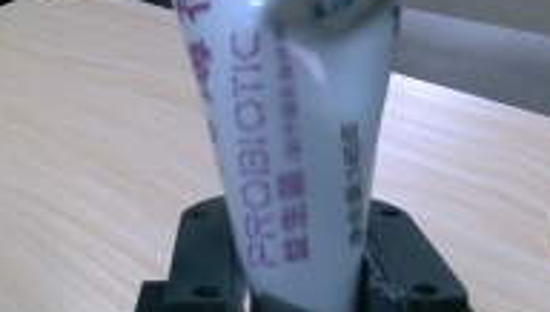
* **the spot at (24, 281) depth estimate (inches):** 11.3
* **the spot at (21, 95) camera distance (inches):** 17.5
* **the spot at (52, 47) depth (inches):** 20.2
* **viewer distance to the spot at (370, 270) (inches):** 3.3
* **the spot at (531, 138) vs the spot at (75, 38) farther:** spot at (75, 38)
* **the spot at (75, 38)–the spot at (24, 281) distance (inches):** 11.4
